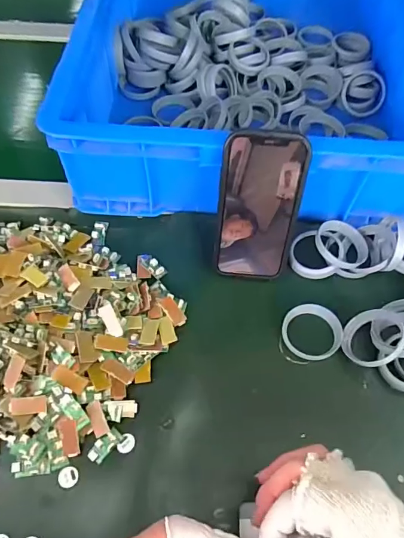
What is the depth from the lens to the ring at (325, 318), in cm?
41.2
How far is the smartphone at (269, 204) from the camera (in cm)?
39.9
